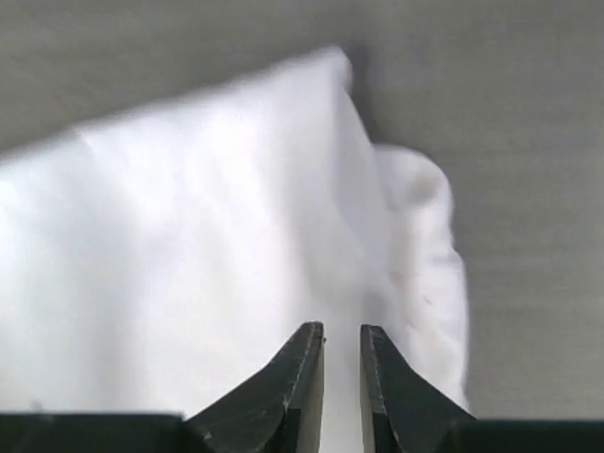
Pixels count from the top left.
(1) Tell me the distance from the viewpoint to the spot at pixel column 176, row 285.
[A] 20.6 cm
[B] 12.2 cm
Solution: A
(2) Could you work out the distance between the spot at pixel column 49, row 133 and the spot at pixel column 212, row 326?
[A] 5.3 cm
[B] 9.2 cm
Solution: B
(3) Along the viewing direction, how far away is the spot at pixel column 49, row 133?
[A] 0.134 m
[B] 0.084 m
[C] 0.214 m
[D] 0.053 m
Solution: C
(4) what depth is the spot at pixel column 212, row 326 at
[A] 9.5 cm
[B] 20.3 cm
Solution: B
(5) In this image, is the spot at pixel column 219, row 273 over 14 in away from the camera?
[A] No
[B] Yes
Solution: A
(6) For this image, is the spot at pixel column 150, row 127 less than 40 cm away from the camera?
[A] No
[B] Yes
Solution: B
